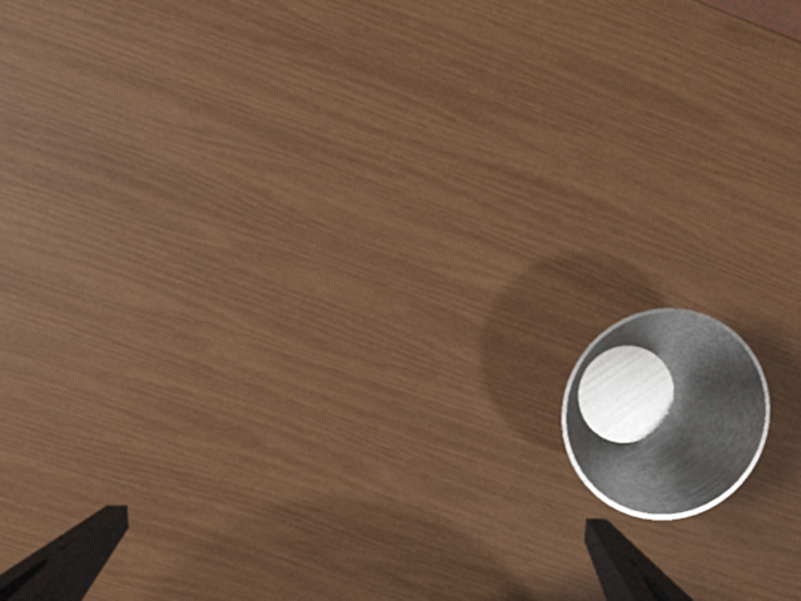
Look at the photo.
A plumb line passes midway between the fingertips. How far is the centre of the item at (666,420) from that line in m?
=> 0.121
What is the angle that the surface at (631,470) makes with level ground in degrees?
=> 65
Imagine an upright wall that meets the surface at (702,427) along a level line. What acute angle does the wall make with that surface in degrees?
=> 25
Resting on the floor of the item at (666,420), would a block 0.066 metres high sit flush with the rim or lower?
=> No.
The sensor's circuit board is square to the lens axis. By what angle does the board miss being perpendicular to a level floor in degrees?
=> 85
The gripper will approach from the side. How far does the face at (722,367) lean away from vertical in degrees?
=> 24
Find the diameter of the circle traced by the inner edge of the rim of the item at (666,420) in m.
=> 0.080
